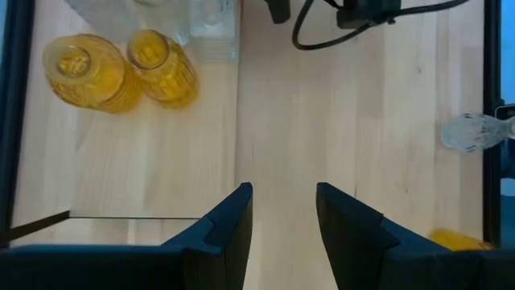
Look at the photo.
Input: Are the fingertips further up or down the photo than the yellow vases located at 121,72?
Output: down
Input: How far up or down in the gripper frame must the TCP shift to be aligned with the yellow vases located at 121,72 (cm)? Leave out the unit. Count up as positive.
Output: 3.8
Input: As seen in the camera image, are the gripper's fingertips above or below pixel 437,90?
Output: below
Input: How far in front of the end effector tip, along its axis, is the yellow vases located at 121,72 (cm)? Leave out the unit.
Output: 16.5
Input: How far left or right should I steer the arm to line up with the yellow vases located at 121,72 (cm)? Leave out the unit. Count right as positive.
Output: -14.6
